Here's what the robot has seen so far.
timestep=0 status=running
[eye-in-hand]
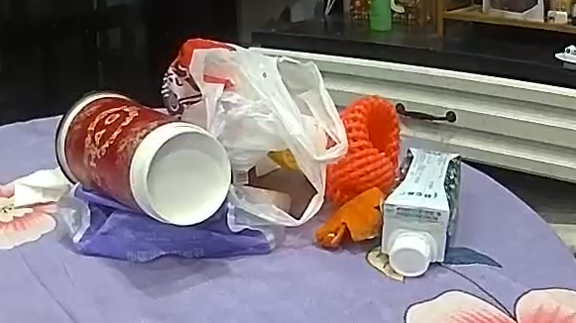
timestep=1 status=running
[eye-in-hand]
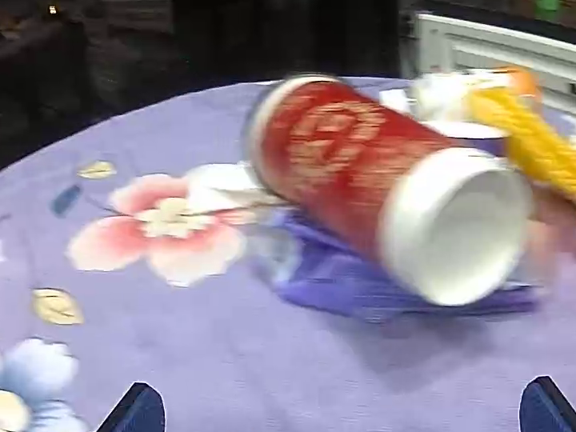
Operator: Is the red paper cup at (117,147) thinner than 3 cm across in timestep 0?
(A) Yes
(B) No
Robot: B
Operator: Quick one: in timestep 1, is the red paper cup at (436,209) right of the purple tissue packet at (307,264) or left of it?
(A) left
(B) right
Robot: B
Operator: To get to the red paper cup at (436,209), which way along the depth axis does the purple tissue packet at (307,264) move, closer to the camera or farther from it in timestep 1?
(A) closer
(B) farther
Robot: A
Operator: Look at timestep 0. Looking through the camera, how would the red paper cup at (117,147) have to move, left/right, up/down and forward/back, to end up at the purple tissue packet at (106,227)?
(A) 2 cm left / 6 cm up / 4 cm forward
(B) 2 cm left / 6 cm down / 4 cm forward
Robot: B
